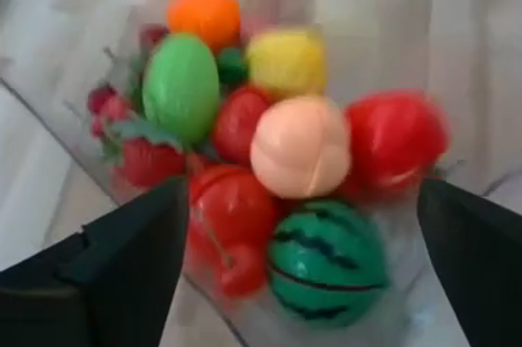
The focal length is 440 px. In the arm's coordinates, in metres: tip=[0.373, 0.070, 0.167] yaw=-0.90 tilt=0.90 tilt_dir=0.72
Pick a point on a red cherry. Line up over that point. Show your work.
Red cherry: at (242, 273)
Where the gripper would land: (305, 281)
Error right in the picture ≈ -0.030 m
Error up in the picture ≈ 0.007 m
Picture right, in the arm's axes = (cos(yaw), sin(yaw)) = (cos(-0.90), sin(-0.90)) = (0.622, -0.783)
Picture up, in the arm's axes = (-sin(yaw), cos(yaw)) = (0.783, 0.622)
Move = error right * picture right + error up * picture up = -0.030 * (0.622, -0.783) + 0.007 * (0.783, 0.622) = (-0.013, 0.028) m
Goal = tip + move = (0.373, 0.070) + (-0.013, 0.028) = (0.360, 0.098) m
Distance to move = sqrt((-0.013)^2 + 0.028^2) = 0.031 m
Already lined up (within 0.02 m)? 0.031 >= 0.02, so no
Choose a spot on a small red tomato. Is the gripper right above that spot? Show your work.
Small red tomato: at (399, 143)
Where the gripper would land: (305, 281)
Error right in the picture ≈ 0.052 m
Error up in the picture ≈ 0.069 m
Picture right, in the arm's axes = (cos(yaw), sin(yaw)) = (cos(-0.90), sin(-0.90)) = (0.622, -0.783)
Picture up, in the arm's axes = (-sin(yaw), cos(yaw)) = (0.783, 0.622)
Move = error right * picture right + error up * picture up = 0.052 * (0.622, -0.783) + 0.069 * (0.783, 0.622) = (0.086, 0.002) m
Goal = tip + move = (0.373, 0.070) + (0.086, 0.002) = (0.459, 0.072) m
Distance to move = sqrt(0.086^2 + 0.002^2) = 0.086 m
Lined up (within 0.02 m)? 0.086 >= 0.02, so no
